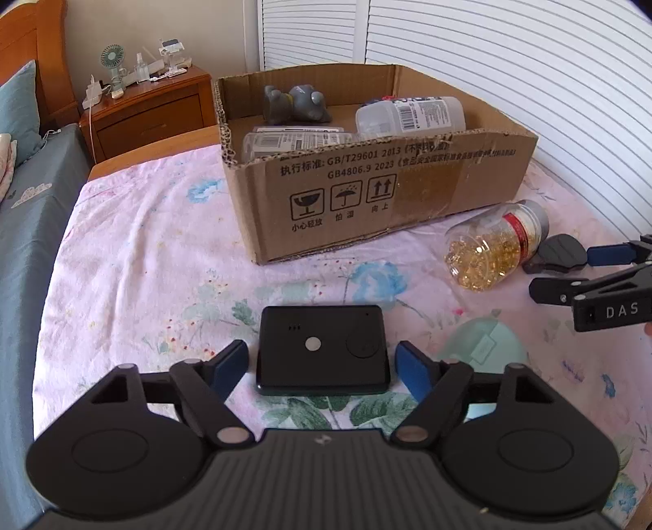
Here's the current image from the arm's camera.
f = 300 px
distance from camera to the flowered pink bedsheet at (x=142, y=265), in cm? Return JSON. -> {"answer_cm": 19.6}
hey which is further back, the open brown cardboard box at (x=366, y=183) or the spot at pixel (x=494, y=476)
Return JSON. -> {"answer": "open brown cardboard box at (x=366, y=183)"}
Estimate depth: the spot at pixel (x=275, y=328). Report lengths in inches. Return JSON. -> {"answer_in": 6.2}
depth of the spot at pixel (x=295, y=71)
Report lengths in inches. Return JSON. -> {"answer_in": 12.3}
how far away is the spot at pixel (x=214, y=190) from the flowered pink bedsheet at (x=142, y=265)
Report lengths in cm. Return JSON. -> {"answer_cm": 9.5}
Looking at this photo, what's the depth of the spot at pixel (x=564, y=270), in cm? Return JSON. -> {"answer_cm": 18.9}
